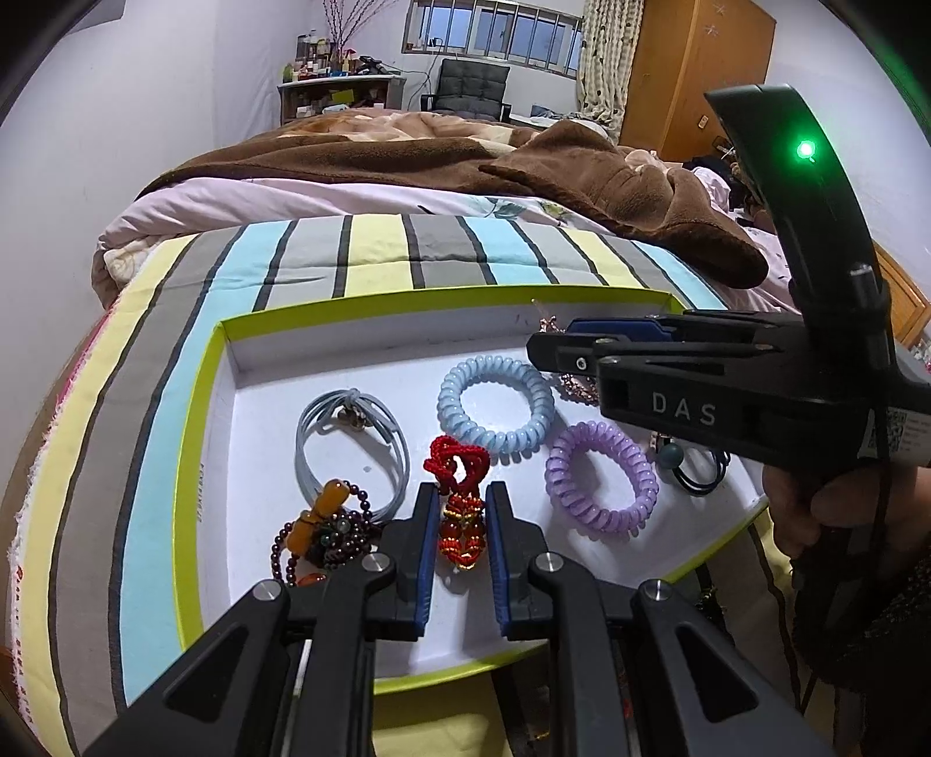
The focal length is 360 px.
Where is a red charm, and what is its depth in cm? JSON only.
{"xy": [464, 527], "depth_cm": 11.9}
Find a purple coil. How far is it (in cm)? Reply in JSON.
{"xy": [596, 435], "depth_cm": 15.6}
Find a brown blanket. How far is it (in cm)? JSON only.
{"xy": [567, 164], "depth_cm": 54.4}
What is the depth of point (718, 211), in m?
0.466
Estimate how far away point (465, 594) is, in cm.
11.1
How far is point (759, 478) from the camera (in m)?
0.155
